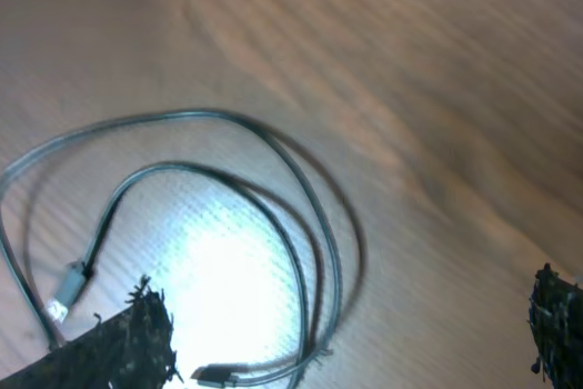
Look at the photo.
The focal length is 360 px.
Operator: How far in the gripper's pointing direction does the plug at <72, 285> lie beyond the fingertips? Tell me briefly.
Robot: That'd be 11.7 cm.
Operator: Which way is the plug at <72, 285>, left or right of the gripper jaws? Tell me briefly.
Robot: Confirmed: left.
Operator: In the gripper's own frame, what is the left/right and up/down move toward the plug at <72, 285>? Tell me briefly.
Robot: It's 17.9 cm left and 8.6 cm down.
